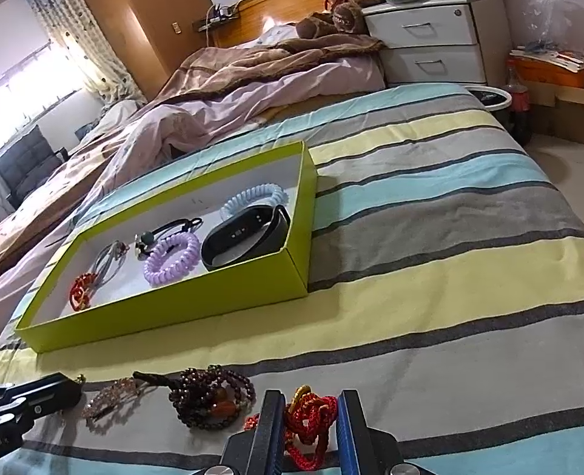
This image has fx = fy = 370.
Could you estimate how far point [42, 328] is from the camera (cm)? 25
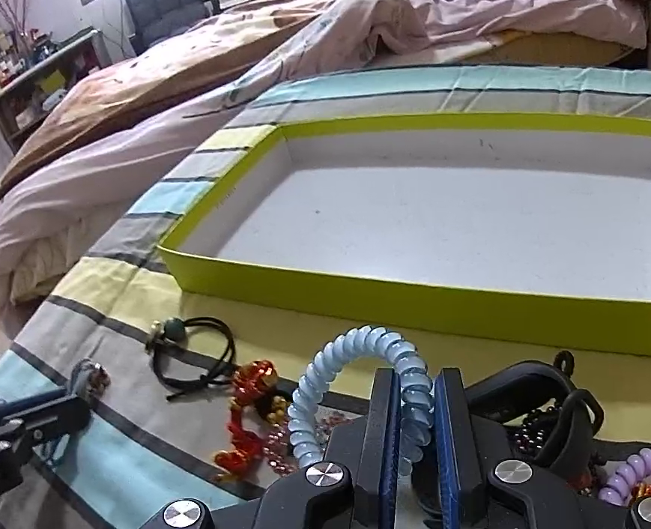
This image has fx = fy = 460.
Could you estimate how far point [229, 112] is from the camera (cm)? 73
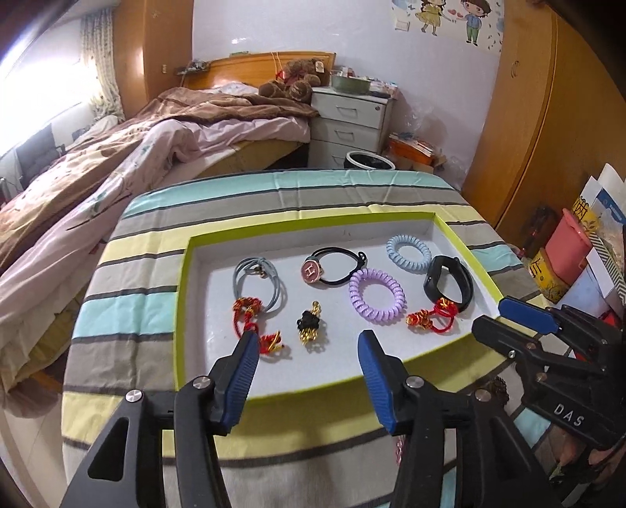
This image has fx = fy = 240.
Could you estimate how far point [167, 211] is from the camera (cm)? 29
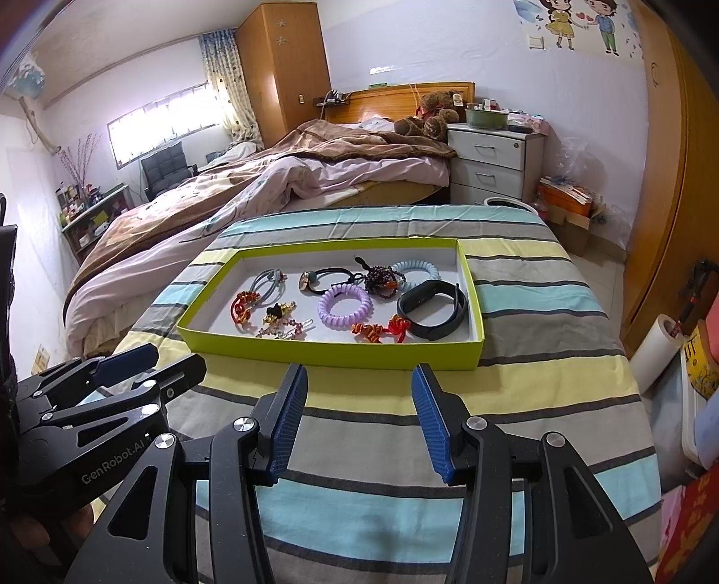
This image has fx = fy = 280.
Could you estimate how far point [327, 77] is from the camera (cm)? 196
